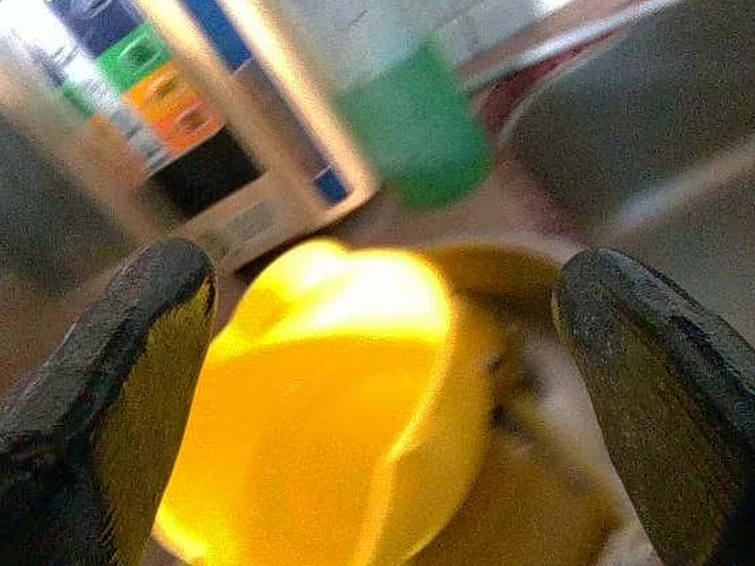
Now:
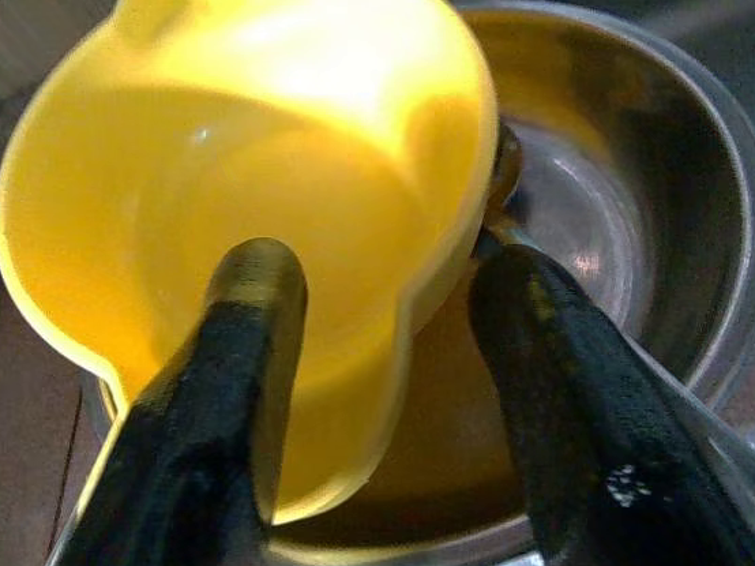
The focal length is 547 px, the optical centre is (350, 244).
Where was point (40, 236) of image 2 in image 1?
hidden
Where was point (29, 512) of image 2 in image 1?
out of view
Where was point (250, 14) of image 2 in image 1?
[295, 258]
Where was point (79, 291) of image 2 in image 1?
hidden
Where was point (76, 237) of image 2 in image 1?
hidden
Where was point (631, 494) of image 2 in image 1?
on the gripper
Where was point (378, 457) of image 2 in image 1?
out of view
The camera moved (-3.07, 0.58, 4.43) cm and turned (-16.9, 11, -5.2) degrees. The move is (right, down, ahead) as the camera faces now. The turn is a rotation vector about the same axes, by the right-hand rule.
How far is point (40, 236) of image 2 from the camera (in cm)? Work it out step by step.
Match in image 1: hidden, so can't triangulate
Depth ≈ 13.4 cm
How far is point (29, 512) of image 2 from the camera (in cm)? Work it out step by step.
Match in image 1: out of view, so can't triangulate
Depth ≈ 16.3 cm
